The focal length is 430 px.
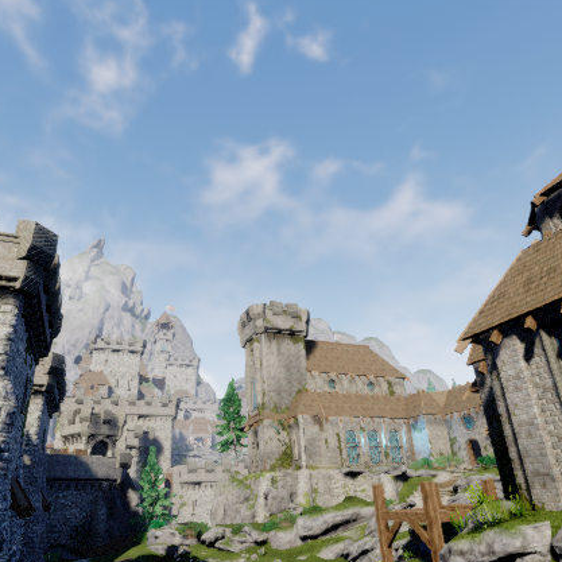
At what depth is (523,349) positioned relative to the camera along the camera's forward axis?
14.8 m

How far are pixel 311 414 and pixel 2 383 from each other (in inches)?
1429

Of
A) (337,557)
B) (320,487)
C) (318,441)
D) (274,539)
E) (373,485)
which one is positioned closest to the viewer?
(373,485)

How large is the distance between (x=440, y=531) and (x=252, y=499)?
36.5 metres

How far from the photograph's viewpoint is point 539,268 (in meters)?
15.5

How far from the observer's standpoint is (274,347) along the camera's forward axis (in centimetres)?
5376

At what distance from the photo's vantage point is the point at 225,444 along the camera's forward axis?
5740cm

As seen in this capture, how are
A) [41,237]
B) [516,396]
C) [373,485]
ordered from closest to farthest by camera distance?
[516,396] → [373,485] → [41,237]

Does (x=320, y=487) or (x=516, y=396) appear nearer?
(x=516, y=396)

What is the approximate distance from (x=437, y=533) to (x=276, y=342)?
39891 mm

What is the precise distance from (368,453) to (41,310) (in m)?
40.2

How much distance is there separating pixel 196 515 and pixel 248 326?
3544cm

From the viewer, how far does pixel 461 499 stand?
118ft

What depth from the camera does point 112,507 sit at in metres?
49.7

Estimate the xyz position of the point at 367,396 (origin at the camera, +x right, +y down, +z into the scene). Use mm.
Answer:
(10761, 14880, 54118)

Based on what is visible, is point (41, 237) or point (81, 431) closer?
point (41, 237)

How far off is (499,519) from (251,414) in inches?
1696

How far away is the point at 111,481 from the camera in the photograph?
50656 mm

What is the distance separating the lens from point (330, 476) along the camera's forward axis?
4556 cm

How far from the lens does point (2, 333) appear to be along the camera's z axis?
1756 centimetres

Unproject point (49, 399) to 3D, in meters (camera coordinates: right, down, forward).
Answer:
(-20.21, 10.45, 35.97)

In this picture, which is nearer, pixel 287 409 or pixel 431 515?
pixel 431 515

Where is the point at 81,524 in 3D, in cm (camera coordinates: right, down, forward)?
(-2283, 2801, 4648)
